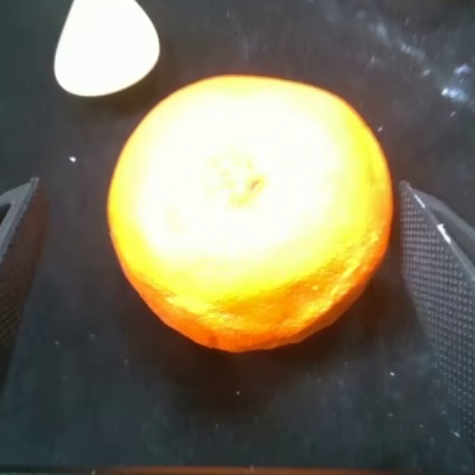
1. I need the width of the orange. [mm] Answer in a sentence.
The true width of the orange is 69 mm.
2. Need depth of the orange from the camera. [mm] Answer in a sentence.
The camera sees the orange at a depth of 104 mm.
